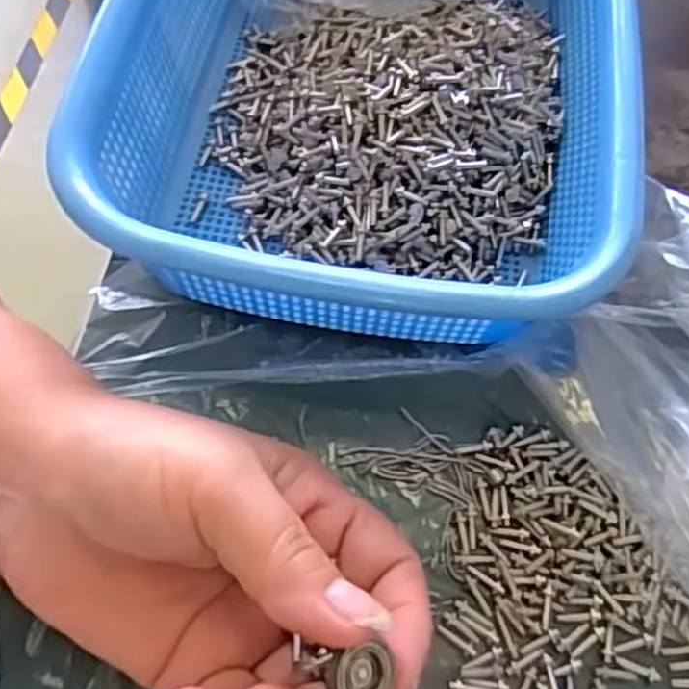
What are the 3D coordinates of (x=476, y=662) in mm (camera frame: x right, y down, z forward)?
(45, 105, 251)

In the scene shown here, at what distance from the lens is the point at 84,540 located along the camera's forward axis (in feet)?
0.715

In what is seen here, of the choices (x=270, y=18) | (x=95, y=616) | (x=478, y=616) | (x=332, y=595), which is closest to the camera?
(x=332, y=595)

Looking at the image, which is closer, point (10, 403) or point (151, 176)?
point (10, 403)

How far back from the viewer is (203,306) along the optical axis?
0.994ft

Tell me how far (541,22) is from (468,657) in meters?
0.303

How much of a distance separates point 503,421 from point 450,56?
16.2cm

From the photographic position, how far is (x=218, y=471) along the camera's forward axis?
0.207m

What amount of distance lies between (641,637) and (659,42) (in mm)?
286

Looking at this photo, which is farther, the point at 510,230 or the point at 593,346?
the point at 510,230

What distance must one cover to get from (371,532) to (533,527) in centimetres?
7.1

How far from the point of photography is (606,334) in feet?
0.904

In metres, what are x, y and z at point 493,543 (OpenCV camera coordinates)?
(0.055, 0.071, 0.269)

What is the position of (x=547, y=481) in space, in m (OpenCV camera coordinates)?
(0.077, 0.051, 0.276)

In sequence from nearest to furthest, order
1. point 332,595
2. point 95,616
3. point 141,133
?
point 332,595 < point 95,616 < point 141,133

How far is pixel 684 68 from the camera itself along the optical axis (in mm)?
349

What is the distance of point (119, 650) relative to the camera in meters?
0.230

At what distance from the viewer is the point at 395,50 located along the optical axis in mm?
314

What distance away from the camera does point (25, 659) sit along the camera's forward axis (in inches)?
9.49

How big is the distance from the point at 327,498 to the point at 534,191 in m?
0.172

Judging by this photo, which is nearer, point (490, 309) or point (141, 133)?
point (490, 309)

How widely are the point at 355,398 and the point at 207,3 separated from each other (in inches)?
8.18

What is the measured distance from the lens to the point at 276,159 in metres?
0.323
